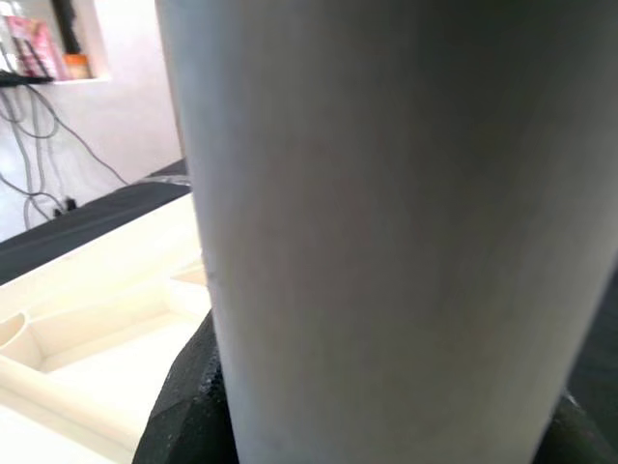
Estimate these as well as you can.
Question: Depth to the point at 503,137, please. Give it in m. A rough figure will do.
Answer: About 0.04 m from the camera.

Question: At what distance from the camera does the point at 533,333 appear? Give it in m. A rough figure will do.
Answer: Depth: 0.05 m.

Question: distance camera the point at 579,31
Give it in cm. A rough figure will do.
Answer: I'd estimate 4 cm.

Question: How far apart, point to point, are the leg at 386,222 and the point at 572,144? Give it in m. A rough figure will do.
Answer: Roughly 0.02 m.

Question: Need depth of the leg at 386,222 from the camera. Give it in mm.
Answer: Estimated at 44 mm.

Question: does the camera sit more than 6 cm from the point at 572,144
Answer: Nope.

